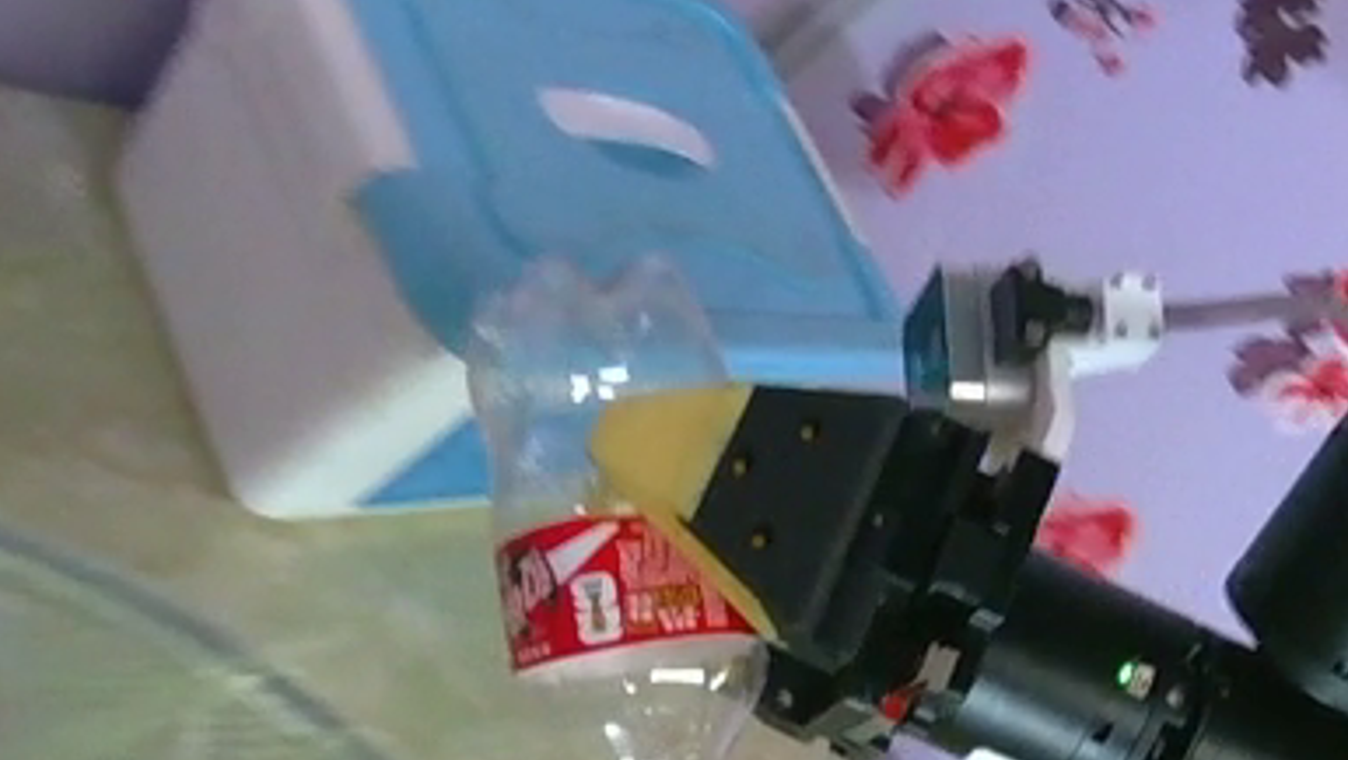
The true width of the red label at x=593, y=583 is 3.0 cm.
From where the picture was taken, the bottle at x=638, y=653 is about 31.2 cm away.
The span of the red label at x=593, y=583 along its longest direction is 4.7 cm.
